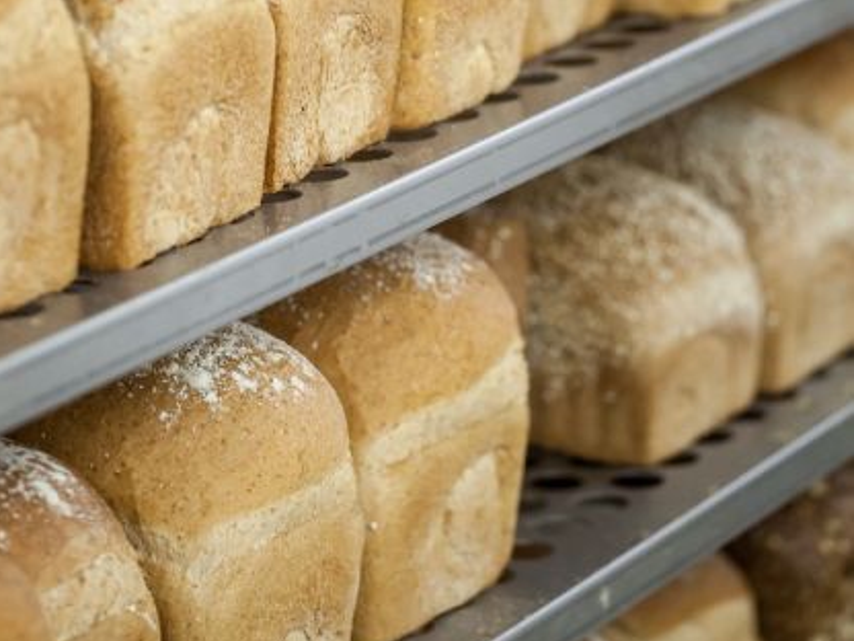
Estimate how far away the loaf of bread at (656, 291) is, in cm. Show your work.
Opposite edges: (617, 157), (617, 465)
Physical size ≈ 36.0 cm
Size in the image = 465 - 157 = 308 px
Focal length ≈ 2350 px
Distance = focal length · physical size / size in the image = 2350 · 36.0 / 308 = 274.7 cm
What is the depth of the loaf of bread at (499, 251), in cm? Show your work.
Opposite edges: (439, 228), (524, 323)
Physical size ≈ 14.5 cm
Size in the image = √((524 - 439)² + (323 - 228)²) = 127 px
Distance = focal length · physical size / size in the image = 2350 · 14.5 / 127 = 268.3 cm
